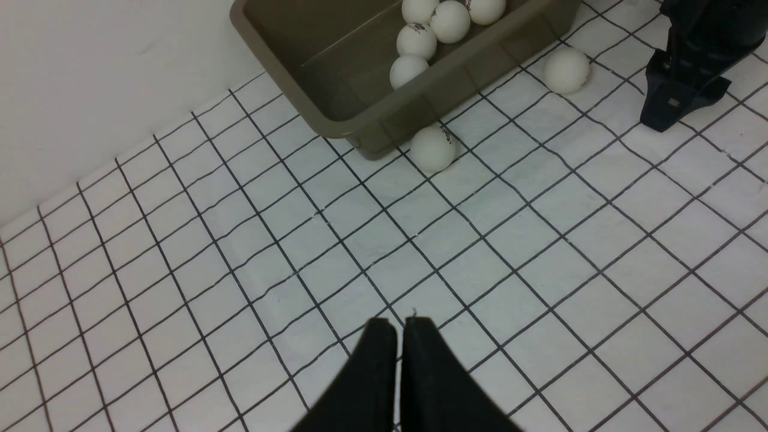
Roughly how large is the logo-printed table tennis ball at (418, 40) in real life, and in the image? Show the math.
Physical span ≈ 3.8 cm
Opposite edges: (397, 37), (436, 44)
Span in the image = √((436 − 397)² + (44 − 37)²) = 40 px
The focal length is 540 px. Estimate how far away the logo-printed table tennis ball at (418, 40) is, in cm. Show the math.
Depth = focal length × physical span ÷ span in the image = 540 × 3.8 ÷ 40 = 51.3 cm
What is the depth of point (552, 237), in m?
0.43
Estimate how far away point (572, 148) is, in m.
0.46
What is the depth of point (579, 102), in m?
0.48
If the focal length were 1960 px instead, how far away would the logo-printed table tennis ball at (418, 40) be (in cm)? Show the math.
Depth = focal length × physical span ÷ span in the image = 1960 × 3.8 ÷ 40 = 186.2 cm
